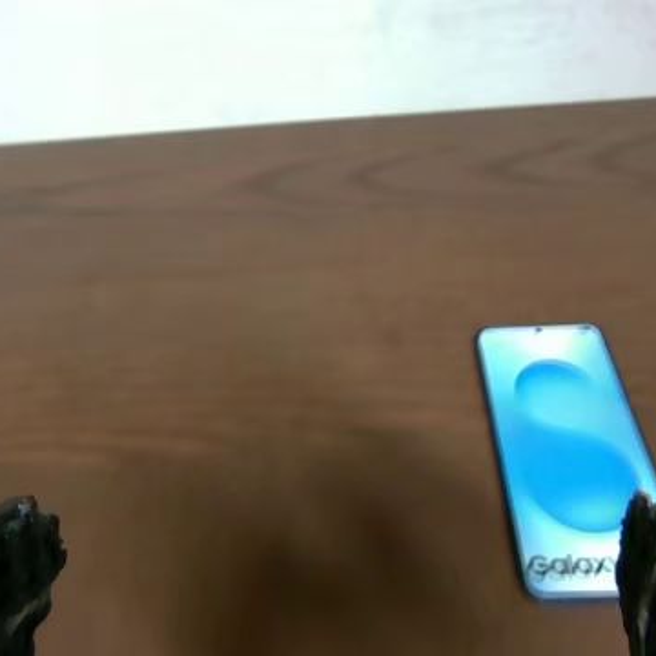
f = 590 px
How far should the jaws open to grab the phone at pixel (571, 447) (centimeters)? 7.6
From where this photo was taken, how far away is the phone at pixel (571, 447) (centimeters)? 30.1
